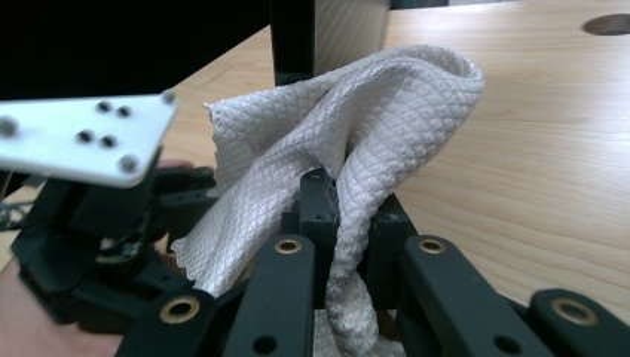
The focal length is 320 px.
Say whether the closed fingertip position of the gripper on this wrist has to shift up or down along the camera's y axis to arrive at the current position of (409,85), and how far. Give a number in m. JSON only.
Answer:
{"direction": "up", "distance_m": 0.034}

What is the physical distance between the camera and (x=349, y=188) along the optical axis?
8.8 centimetres

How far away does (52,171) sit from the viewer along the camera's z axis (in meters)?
0.097

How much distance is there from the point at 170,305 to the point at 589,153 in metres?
0.261

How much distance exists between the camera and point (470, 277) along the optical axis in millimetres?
63

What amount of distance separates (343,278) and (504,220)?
0.510 ft

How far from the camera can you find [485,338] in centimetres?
4.9

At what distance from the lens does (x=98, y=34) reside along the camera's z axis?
920mm

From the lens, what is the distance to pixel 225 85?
0.488 meters

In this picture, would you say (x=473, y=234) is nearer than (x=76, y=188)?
No

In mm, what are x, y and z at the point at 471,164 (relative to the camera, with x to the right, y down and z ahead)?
(115, -11, 234)

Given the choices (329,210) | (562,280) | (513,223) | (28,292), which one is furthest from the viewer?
(513,223)

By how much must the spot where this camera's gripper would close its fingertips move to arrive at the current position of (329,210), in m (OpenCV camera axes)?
(-0.005, 0.000, -0.029)

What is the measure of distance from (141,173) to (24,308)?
0.099m

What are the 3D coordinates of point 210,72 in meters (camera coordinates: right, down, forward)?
(-0.178, -0.185, 0.555)

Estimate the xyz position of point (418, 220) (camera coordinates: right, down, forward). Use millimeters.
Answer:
(69, 27, 211)

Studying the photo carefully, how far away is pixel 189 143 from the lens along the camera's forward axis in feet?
1.260

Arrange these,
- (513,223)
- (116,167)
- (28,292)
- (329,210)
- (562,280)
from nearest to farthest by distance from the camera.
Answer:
(329,210) < (116,167) < (28,292) < (562,280) < (513,223)

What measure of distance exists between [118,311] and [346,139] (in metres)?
0.116

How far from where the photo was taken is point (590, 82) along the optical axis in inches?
10.30

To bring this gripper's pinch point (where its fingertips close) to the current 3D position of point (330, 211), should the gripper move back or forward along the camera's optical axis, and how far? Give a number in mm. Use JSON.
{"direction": "back", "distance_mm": 29}

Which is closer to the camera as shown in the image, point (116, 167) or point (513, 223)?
point (116, 167)

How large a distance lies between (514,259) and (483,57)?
0.810 feet

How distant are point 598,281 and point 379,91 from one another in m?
0.154

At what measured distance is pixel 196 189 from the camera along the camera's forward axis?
199mm

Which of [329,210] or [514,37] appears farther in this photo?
[514,37]

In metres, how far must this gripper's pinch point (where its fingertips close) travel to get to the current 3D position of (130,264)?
0.097
